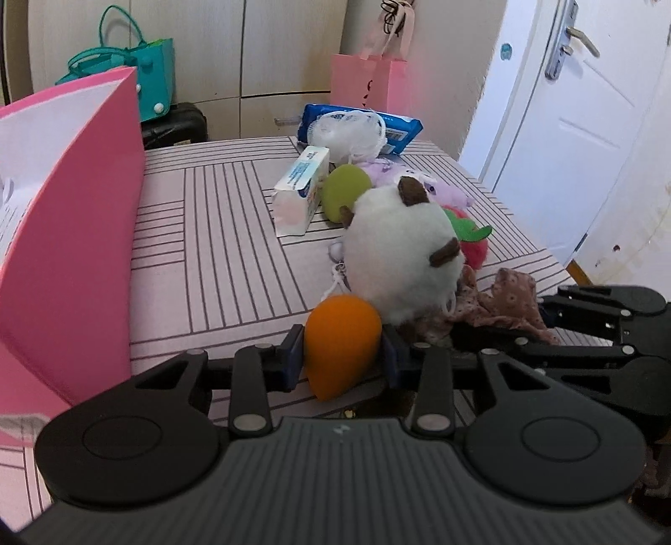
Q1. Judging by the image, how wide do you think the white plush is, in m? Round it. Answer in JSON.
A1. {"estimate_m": 0.06}

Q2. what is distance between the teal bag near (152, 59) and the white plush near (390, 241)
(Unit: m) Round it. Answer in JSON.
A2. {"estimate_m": 0.77}

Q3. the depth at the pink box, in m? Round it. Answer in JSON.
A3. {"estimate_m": 0.10}

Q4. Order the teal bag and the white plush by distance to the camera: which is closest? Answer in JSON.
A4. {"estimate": "white plush"}

